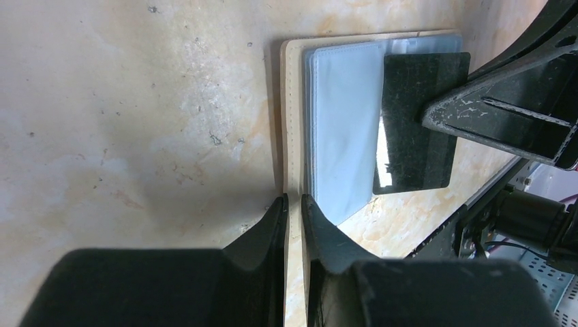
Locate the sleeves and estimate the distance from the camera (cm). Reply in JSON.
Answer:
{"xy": [345, 129], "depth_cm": 15.4}

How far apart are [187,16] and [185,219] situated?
0.255ft

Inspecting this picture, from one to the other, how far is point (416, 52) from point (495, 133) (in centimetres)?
6.9

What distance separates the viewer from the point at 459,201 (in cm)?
31.8

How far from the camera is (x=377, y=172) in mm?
185

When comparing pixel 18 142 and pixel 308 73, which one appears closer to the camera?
pixel 18 142

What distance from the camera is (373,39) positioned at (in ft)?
0.511

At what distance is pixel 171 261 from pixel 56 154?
0.262 feet

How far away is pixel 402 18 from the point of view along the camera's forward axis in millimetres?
168

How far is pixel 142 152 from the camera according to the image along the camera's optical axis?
0.104 meters

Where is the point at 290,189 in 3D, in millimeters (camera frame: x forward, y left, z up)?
(152, 2, -13)

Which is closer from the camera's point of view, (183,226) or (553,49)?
(183,226)

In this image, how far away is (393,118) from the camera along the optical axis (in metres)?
0.175

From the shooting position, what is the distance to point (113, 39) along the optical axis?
0.089 metres

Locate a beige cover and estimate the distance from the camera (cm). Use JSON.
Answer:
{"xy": [293, 102], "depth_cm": 13.4}

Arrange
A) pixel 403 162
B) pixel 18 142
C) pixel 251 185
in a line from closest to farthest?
pixel 18 142 → pixel 251 185 → pixel 403 162

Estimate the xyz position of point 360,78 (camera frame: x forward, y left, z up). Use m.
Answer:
(0.150, -0.034, 0.043)

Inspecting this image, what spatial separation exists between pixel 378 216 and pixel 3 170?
205 mm

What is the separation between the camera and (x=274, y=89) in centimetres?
13.0
